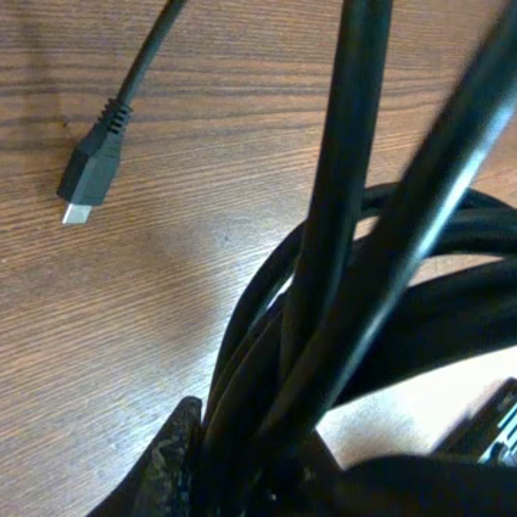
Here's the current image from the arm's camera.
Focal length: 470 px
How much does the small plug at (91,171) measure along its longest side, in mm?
55 millimeters
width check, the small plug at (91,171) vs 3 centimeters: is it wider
nope
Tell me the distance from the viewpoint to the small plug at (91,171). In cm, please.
19.2 centimeters
